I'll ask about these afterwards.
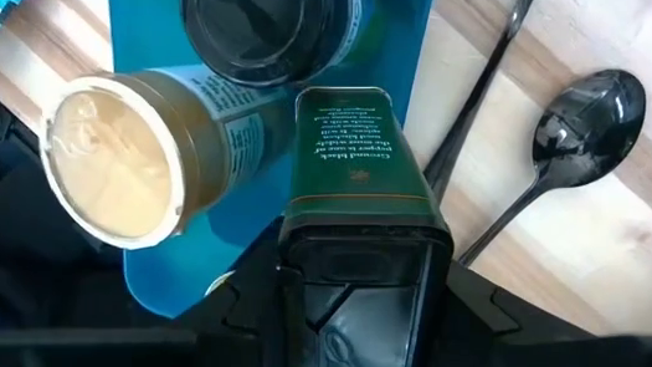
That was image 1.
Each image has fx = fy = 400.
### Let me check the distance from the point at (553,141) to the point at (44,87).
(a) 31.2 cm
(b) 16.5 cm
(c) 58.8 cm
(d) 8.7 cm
(a) 31.2 cm

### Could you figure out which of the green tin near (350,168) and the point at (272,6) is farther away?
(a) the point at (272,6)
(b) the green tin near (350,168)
(a) the point at (272,6)

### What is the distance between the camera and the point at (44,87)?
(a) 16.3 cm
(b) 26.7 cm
(b) 26.7 cm

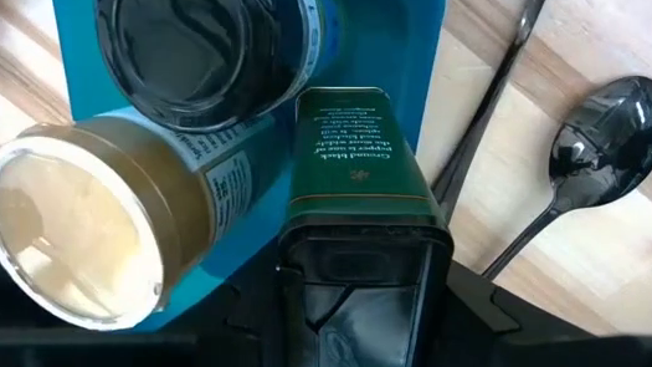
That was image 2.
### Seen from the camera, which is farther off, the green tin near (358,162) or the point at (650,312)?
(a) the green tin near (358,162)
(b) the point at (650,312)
(b) the point at (650,312)

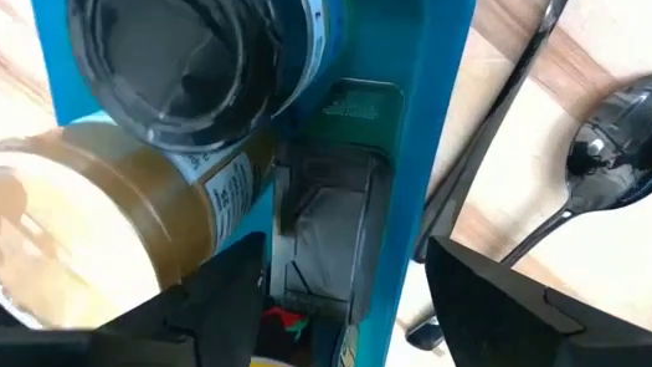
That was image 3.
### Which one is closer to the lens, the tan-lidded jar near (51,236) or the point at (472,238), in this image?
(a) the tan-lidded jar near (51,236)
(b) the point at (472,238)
(a) the tan-lidded jar near (51,236)

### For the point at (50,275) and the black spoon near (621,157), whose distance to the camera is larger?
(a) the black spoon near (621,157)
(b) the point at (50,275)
(a) the black spoon near (621,157)

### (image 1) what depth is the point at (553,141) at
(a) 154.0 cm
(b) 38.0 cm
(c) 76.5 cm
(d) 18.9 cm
(d) 18.9 cm

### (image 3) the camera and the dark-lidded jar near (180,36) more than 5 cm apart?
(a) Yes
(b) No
(a) Yes

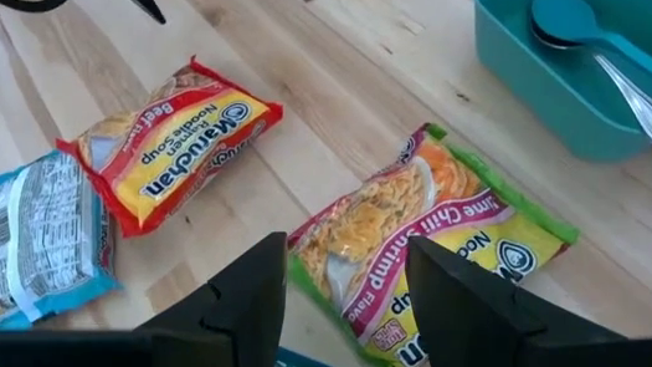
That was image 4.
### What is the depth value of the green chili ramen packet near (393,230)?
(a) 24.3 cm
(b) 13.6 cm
(a) 24.3 cm

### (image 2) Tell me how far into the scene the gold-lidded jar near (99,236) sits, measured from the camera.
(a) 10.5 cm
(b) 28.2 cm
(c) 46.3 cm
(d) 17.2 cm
(a) 10.5 cm

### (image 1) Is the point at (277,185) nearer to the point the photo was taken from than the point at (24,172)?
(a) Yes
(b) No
(a) Yes

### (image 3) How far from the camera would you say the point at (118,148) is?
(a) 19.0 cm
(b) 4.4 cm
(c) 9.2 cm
(c) 9.2 cm

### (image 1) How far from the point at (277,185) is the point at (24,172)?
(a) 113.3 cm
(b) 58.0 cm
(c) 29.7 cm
(b) 58.0 cm

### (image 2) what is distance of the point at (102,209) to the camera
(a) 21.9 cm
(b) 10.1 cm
(b) 10.1 cm

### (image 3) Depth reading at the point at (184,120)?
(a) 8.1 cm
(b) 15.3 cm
(a) 8.1 cm

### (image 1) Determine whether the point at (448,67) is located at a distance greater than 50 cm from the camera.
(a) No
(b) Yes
(a) No

